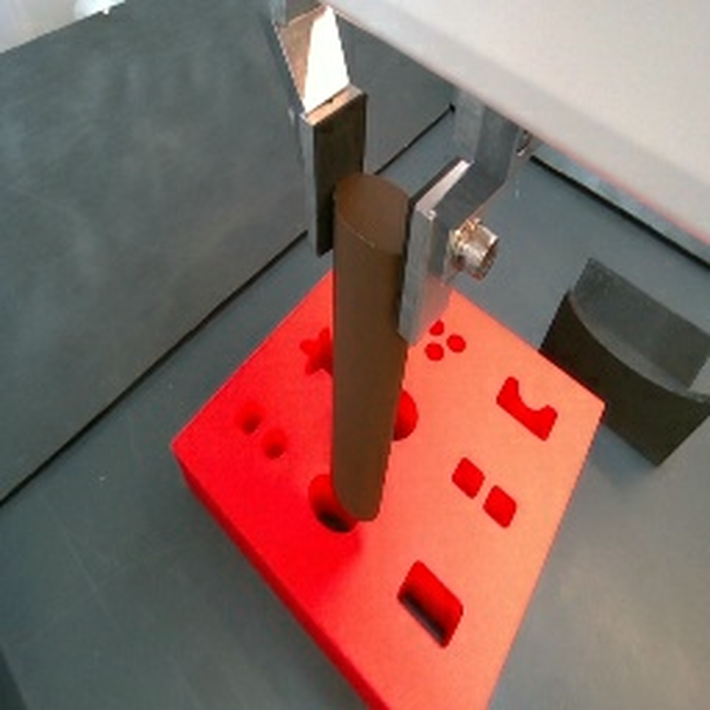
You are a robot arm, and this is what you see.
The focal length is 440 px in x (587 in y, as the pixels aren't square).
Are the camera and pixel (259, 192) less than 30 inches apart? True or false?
True
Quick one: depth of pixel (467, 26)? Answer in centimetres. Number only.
7.0
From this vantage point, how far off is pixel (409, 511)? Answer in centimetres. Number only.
28.3
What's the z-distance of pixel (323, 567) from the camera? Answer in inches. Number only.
10.4
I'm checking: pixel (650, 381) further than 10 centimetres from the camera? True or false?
True
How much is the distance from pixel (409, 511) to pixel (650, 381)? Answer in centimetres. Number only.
20.8
